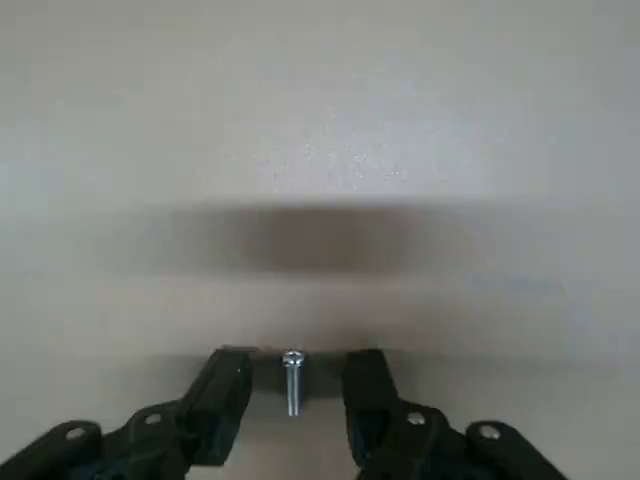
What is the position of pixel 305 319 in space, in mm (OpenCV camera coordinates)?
(-7, 31, 162)

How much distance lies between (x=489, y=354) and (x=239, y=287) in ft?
0.353

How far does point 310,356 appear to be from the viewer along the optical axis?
16.3 centimetres

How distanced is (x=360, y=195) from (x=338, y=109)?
3.5cm

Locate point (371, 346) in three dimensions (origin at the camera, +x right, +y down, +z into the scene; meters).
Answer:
(0.020, 0.043, 0.162)

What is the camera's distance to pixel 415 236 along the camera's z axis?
15.5 cm

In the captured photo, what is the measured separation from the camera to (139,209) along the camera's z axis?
0.160 meters

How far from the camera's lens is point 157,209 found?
0.524 feet

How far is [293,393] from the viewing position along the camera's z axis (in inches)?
6.36

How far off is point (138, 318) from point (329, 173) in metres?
0.103

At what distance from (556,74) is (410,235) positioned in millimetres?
82

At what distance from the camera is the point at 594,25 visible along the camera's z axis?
0.143 meters

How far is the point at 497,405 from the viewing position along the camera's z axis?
0.531 ft

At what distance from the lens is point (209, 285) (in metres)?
0.162

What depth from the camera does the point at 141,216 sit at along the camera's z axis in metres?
0.161

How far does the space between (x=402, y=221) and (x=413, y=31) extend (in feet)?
0.238

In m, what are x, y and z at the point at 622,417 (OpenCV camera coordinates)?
(0.124, 0.072, 0.160)

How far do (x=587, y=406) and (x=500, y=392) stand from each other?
36mm
